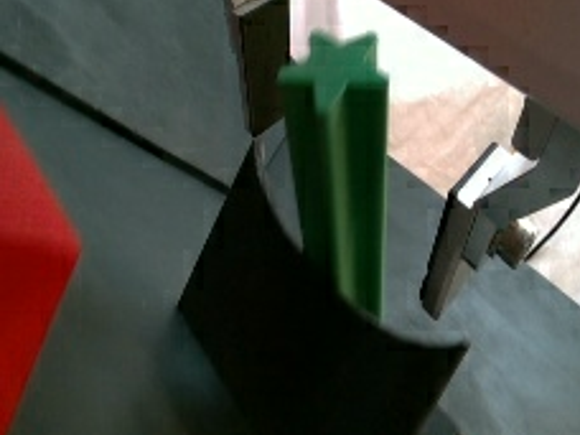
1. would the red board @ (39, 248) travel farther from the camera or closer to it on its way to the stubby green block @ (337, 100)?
Farther
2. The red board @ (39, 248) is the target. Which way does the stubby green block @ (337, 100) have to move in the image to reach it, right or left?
Left
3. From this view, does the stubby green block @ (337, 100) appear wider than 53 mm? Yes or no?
No
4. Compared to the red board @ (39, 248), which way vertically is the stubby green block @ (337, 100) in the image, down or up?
Up
